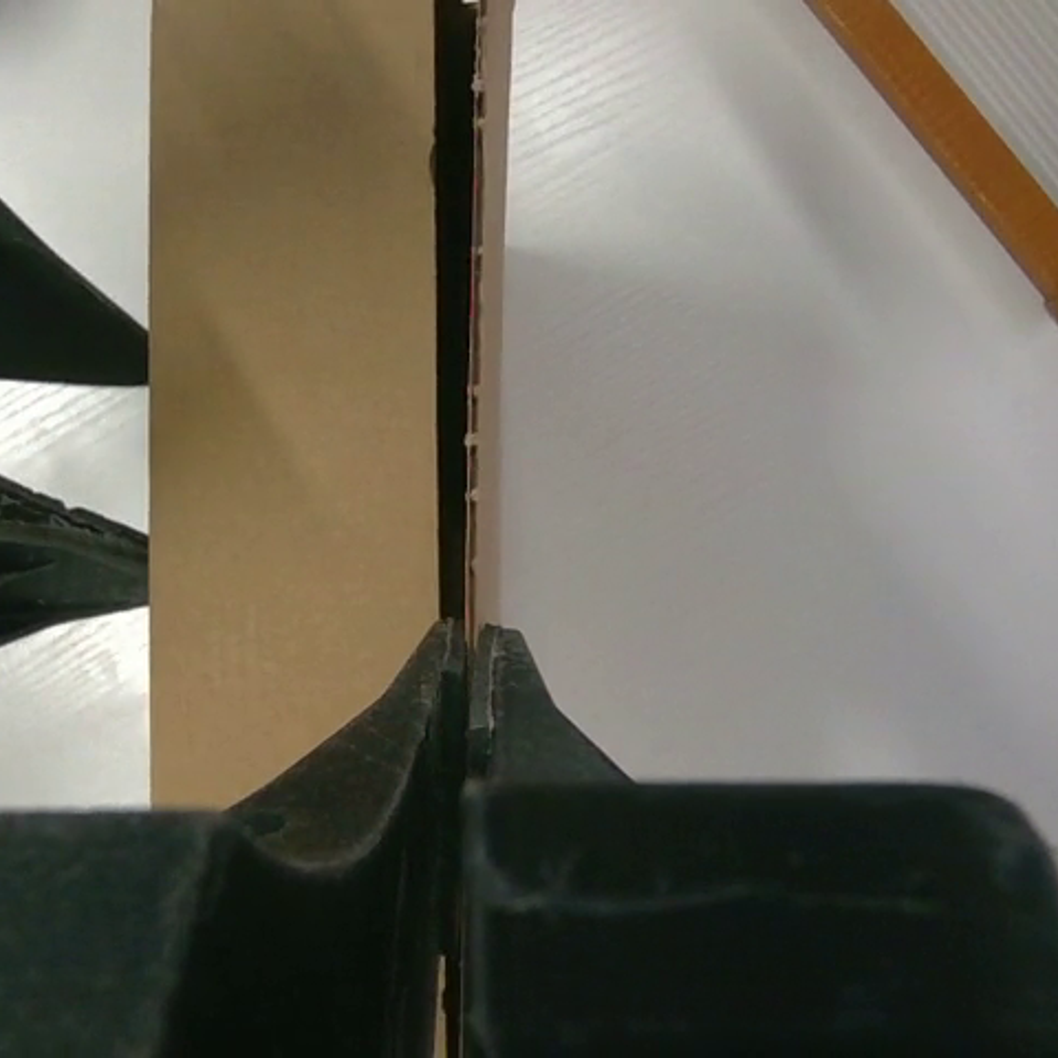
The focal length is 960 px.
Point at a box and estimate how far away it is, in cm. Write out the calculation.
Location: (281, 375)
Opposite edges: (153, 402), (477, 402)
Apparent size = 477 − 153 = 324 px
Physical size ≈ 6.4 cm
Depth = focal length × physical size / apparent size = 960 × 6.4 / 324 = 19.0 cm
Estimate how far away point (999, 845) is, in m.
0.033
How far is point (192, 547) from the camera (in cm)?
18.6
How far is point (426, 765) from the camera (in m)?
0.087
